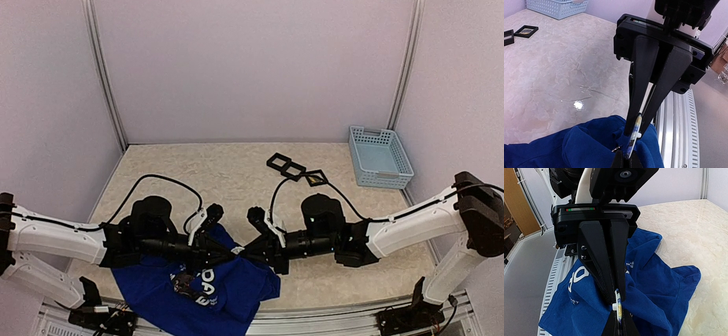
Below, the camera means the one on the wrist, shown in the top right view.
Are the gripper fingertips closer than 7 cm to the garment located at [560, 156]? Nope.
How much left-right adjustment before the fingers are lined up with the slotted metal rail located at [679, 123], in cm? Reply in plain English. With respect to the gripper tips, the lateral displacement of the slotted metal rail located at [679, 123] is 14.3 cm right.
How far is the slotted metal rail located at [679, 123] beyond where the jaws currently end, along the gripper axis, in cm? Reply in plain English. Looking down the gripper's axis, the fingertips are behind the slotted metal rail located at [679, 123] by 17.8 cm.
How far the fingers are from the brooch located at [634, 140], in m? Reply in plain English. Distance from the claw tips to the brooch located at [634, 140] is estimated at 0.020 m.
